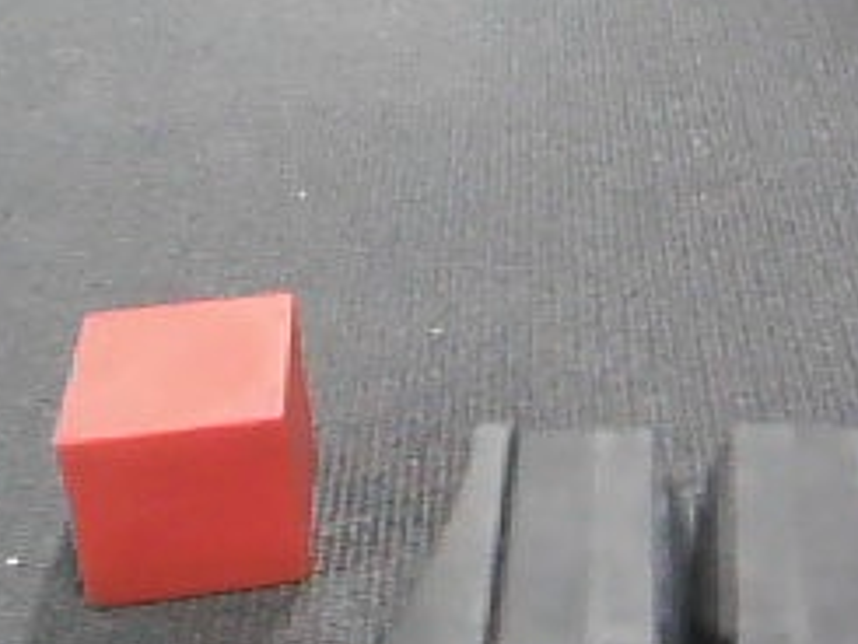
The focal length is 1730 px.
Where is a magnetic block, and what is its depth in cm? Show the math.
Position in the image: (187, 428)
Endpoints: (171, 305), (201, 594)
Size in the image = √((201 - 171)² + (594 - 305)²) = 291 px
Actual size ≈ 4.8 cm
Depth = focal length · actual size / size in the image = 1730 · 4.8 / 291 = 28.5 cm
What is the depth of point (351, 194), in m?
0.406
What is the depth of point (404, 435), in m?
0.328
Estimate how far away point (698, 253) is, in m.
0.379
